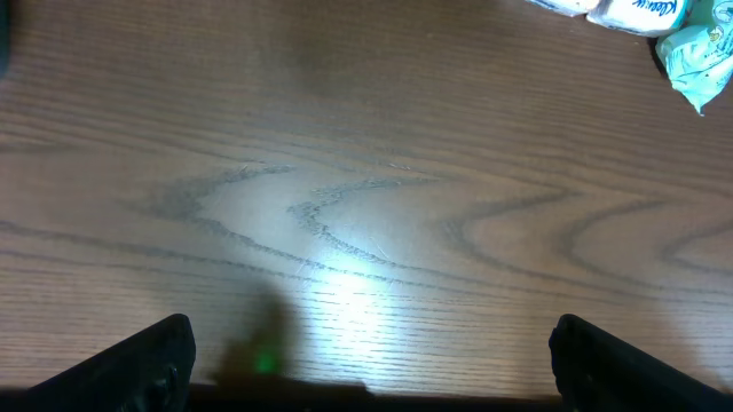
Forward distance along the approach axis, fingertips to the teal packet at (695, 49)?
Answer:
about 19.6 centimetres
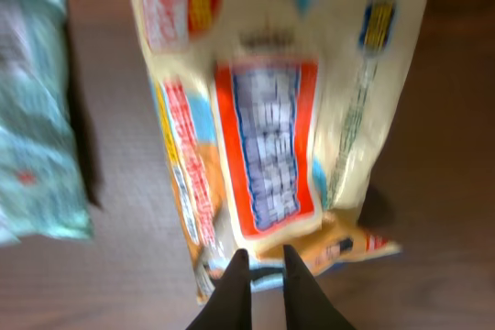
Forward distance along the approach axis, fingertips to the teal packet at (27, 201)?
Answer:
about 3.8 centimetres
